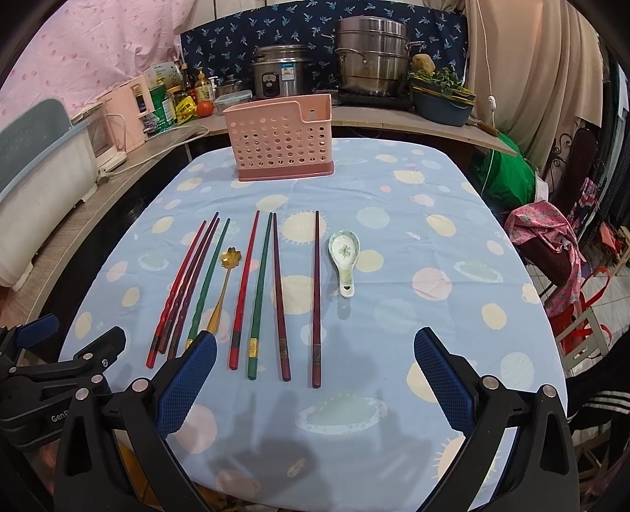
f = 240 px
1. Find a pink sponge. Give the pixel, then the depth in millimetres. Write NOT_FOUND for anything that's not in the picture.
NOT_FOUND
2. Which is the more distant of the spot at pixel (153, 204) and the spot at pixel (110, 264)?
spot at pixel (153, 204)
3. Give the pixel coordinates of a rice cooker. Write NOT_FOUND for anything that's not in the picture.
(282, 73)
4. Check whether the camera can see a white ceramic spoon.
yes
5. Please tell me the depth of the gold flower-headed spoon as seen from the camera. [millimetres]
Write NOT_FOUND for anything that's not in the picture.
270
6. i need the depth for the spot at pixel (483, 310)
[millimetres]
223
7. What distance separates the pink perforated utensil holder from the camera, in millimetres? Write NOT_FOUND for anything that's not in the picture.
375
